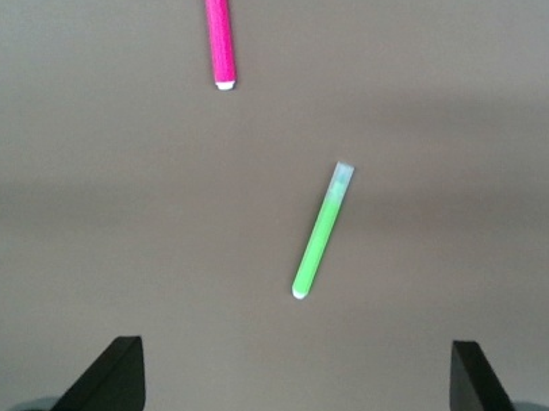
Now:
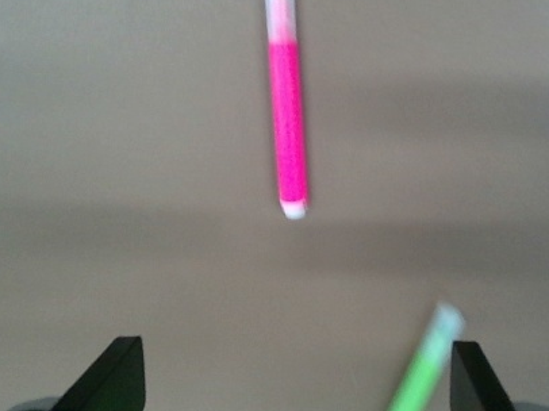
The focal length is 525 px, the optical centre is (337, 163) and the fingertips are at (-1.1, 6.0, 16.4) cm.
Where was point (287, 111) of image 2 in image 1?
[217, 13]
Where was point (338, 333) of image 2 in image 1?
[266, 184]
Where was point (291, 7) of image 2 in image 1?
out of view
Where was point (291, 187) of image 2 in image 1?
[222, 70]
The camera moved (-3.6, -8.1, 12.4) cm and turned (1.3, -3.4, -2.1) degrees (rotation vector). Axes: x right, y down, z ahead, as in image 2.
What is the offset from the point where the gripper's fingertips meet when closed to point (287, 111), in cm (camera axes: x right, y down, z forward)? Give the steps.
Same point in image 1: (217, 13)
Lens distortion: small
Corrected for the turn = (217, 13) rotated by (-1.3, 3.4, 2.1) degrees = (255, 24)
Parallax in y = 24 - 111 = -87 px
Pixels from centre = 24 - 163 = -139 px
Depth = (focal length × move down - pixels from centre × move ahead) / parallax = (525 × (-8.1) - (-139) × 12.4) / (-87) = (-4252.5 - (-1723.6)) / (-87) = -2528.9 / (-87) = 29.1 cm
Right of the camera = (x - centre x) × depth / focal length = (287 - 337) × 29.1 / 525 = -2.8 cm
Down from the camera = (y - centre y) × depth / focal length = (111 - 163) × 29.1 / 525 = -2.9 cm
Offset = (right, down, depth) - fingertips = (-2.8, -2.9, 29.1) - (-1.1, 6.0, 16.4) = (-1.7, -8.9, 12.7) cm
Is that point where the fingertips would close? no
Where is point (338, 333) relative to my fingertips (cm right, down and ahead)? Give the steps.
Same point in image 1: (266, 184)
Lens distortion: small
Corrected for the turn = (266, 184) rotated by (-1.3, 3.4, 2.1) degrees = (297, 194)
Parallax in y = 194 - 333 = -139 px
Pixels from centre = 194 - 163 = 31 px
Depth = (focal length × move down - pixels from centre × move ahead) / parallax = (525 × (-8.1) - 31 × 12.4) / (-139) = (-4252.5 - 384.4) / (-139) = -4636.9 / (-139) = 33.4 cm
Right of the camera = (x - centre x) × depth / focal length = (338 - 337) × 33.4 / 525 = 0.1 cm
Down from the camera = (y - centre y) × depth / focal length = (333 - 163) × 33.4 / 525 = 10.8 cm
Offset = (right, down, depth) - fingertips = (0.1, 10.8, 33.4) - (-1.1, 6.0, 16.4) = (1.2, 4.8, 17.0) cm
Is that point where the fingertips would close? no
